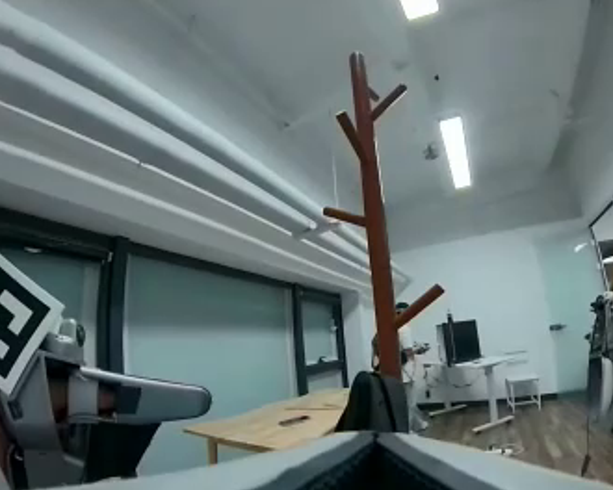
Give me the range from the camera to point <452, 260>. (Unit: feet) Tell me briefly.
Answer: 13.2 ft from the camera.
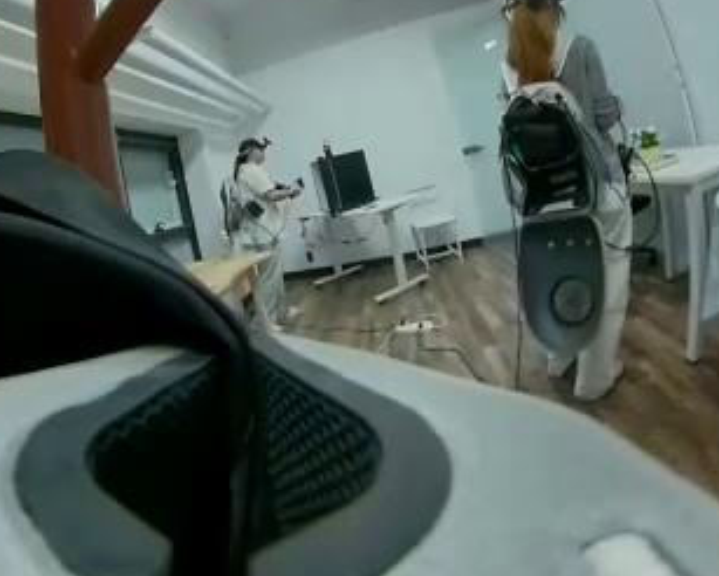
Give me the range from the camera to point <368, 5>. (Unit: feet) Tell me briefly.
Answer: 10.9 ft from the camera.
